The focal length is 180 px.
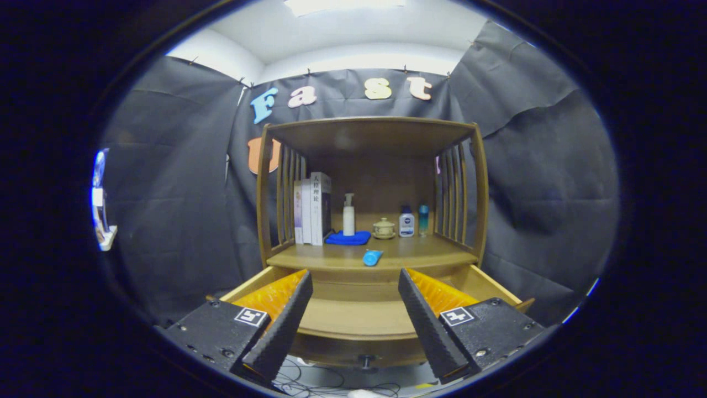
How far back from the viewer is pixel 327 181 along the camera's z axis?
25.63 inches

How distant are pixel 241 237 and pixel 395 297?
3.557 ft

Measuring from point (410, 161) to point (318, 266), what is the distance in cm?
58.5

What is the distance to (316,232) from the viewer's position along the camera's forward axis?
1.858 feet

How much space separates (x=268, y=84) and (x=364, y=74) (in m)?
0.845

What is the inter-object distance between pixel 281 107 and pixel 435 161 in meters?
1.161

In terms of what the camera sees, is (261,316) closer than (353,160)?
Yes

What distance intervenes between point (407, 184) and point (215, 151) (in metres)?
1.201

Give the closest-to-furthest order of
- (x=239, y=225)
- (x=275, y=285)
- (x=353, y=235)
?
(x=275, y=285) → (x=353, y=235) → (x=239, y=225)

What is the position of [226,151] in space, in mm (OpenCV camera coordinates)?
(-933, -413, 948)

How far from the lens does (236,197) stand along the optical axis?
100.0 cm

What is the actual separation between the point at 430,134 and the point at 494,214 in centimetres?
77.5

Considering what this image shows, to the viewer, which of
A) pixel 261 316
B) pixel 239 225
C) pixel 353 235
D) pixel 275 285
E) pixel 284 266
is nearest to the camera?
pixel 261 316

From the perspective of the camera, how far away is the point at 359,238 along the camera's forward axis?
23.13 inches

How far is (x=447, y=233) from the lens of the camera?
0.570m

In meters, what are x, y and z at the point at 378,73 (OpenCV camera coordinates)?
(0.171, -1.250, 1.103)

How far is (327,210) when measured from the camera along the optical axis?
2.143 feet

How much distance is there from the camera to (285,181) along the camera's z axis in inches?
20.56

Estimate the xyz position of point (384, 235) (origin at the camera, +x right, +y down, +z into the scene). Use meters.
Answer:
(0.095, 0.144, 0.646)

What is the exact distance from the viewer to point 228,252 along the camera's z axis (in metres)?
0.948

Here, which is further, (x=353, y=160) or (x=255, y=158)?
(x=255, y=158)

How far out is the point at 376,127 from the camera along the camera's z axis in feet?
1.391

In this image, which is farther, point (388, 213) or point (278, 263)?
point (388, 213)
